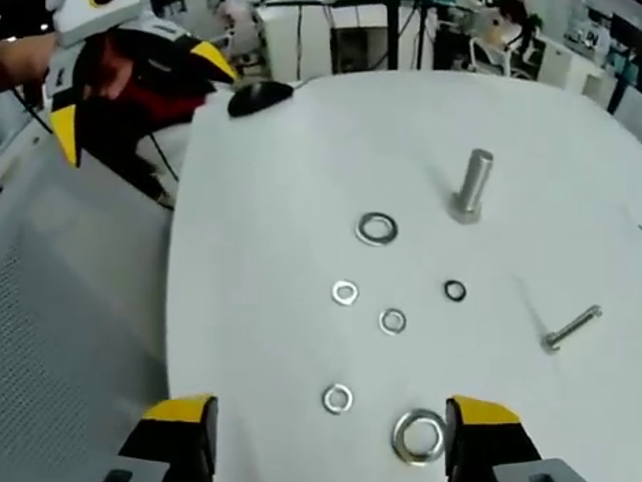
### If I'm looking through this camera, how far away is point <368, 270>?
21.2 centimetres.

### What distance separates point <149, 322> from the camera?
20.3 centimetres.

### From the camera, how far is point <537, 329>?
16.7 centimetres.

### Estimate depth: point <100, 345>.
15.8 centimetres.

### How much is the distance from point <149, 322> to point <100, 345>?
5.0 centimetres.

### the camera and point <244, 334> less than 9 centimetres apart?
No.

